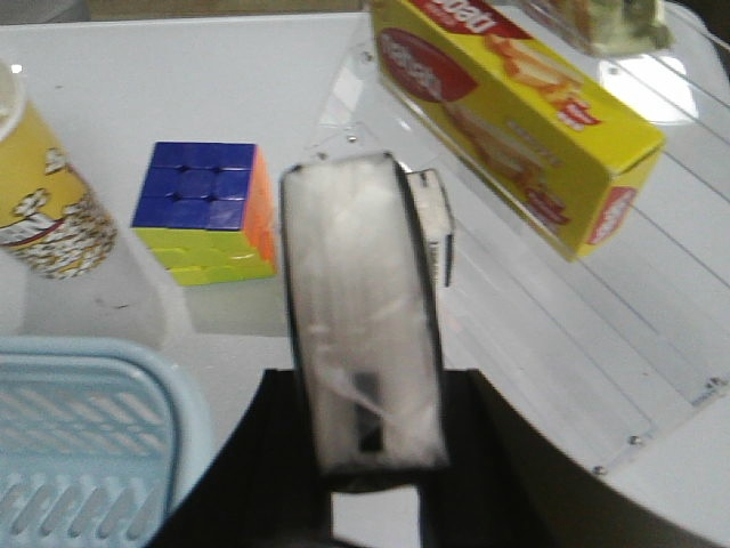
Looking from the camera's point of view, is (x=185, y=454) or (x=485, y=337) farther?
(x=485, y=337)

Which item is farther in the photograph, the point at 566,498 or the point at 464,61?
the point at 464,61

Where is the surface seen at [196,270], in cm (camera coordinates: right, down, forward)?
(-14.2, 0.8, 48.7)

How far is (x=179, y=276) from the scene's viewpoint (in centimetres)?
49.6

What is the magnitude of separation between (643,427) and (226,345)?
339 mm

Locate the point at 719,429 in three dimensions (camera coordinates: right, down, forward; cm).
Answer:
(27.1, 12.8, 42.9)

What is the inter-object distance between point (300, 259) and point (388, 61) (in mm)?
326

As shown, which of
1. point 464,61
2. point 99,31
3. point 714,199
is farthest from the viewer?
point 99,31

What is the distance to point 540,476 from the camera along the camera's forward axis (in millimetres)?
81

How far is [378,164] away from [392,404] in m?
0.040

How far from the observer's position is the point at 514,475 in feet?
0.268

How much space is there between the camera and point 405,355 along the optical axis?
0.283 feet

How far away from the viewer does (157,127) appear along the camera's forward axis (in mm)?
608

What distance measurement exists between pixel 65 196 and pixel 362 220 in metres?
0.434

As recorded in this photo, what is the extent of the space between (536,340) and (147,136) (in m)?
0.444

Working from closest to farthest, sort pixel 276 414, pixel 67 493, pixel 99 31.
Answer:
pixel 276 414 < pixel 67 493 < pixel 99 31

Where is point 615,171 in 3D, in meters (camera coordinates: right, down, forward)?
(0.119, -0.042, 0.266)

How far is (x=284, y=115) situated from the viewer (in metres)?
0.604

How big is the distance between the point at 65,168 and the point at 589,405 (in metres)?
0.452

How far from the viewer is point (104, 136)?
604mm

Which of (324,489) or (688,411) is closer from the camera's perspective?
(324,489)

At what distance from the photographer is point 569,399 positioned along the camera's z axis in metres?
0.446

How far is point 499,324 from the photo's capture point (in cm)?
47.9
